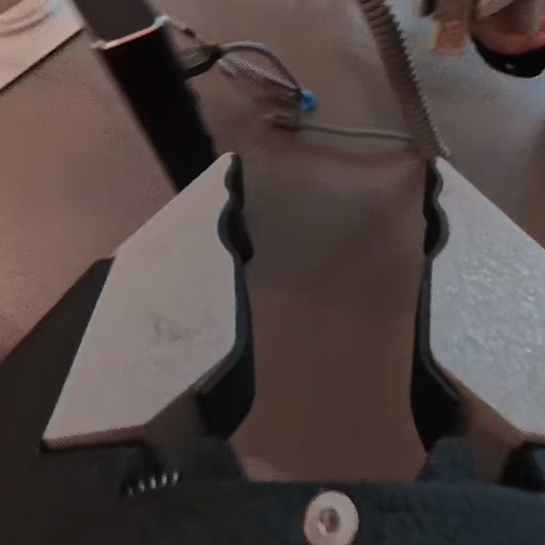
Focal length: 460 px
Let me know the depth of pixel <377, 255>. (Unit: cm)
Around 28.1 centimeters.
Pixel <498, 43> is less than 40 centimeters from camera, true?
Yes
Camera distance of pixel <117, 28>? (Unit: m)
Looks like 0.150 meters.
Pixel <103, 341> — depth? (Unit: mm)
82 millimeters from the camera.
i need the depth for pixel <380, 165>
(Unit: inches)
Estimated at 12.2 inches.
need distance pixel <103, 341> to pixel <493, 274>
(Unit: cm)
About 6.9 centimeters apart.
